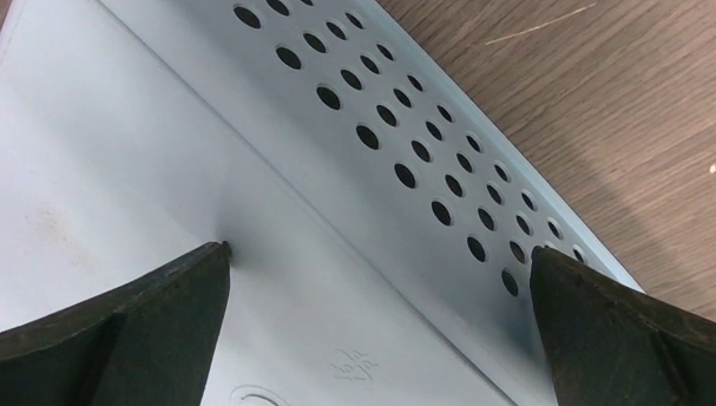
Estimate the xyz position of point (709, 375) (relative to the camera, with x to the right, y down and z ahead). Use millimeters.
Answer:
(47, 23, 65)

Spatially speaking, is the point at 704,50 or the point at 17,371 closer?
the point at 17,371

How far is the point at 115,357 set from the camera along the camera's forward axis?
0.09 meters

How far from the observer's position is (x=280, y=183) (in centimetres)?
12.2

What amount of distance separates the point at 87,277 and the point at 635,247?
196mm

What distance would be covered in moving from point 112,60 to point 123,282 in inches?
2.80

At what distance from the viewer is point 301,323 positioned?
14.0cm

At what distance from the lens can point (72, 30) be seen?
12.4 centimetres

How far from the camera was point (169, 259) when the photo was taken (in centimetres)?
15.0

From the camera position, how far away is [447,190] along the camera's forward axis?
0.472 ft

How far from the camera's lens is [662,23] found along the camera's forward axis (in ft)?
0.50

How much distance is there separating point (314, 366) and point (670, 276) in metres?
0.14

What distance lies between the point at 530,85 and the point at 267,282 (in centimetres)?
11.3

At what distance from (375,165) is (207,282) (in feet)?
0.17

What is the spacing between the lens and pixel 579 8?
0.522 feet

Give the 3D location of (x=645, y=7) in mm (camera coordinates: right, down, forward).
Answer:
(90, -61, 152)

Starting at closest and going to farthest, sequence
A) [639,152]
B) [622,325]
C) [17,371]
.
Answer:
[17,371]
[622,325]
[639,152]

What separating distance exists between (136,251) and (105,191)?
2.0 centimetres

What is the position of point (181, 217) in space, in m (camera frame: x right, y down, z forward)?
(-0.047, 0.004, 0.140)

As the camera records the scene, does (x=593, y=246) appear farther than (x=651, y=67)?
Yes

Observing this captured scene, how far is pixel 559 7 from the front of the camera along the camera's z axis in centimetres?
16.1

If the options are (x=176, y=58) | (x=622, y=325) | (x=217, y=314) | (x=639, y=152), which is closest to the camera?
(x=622, y=325)
